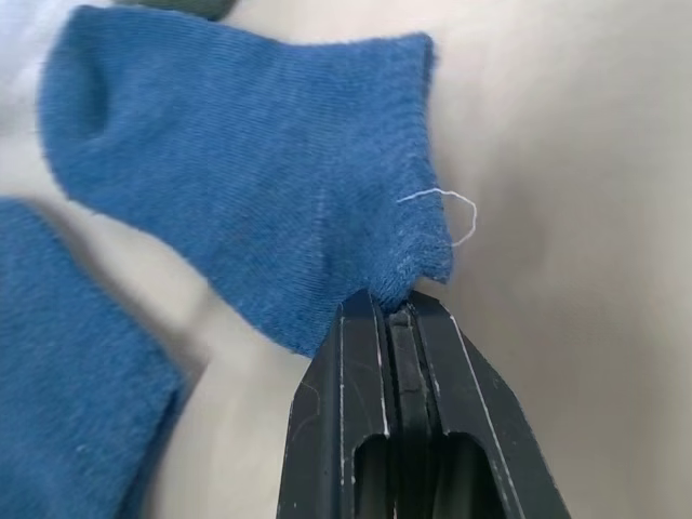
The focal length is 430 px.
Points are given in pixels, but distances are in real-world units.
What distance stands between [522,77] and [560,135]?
0.071ft

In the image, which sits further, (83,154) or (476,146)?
(83,154)

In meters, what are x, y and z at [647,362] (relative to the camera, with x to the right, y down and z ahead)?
(0.065, 0.022, 0.089)

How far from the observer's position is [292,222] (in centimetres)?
11.1

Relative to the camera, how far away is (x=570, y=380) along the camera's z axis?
0.303 feet

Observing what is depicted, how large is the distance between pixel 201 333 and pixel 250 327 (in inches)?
0.66

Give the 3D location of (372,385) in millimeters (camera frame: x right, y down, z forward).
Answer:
(5, 18, 63)

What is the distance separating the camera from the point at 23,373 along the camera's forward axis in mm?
136

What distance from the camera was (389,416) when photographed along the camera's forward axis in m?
0.06

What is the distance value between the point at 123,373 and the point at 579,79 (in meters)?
0.15

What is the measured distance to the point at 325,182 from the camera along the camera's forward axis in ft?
0.37

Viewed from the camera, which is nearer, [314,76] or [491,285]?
[491,285]

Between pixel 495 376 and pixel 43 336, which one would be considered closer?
pixel 495 376

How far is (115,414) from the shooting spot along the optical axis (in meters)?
0.12

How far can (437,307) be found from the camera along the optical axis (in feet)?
0.27

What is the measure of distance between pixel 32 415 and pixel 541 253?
15.4 centimetres

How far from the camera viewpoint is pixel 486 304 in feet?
0.33
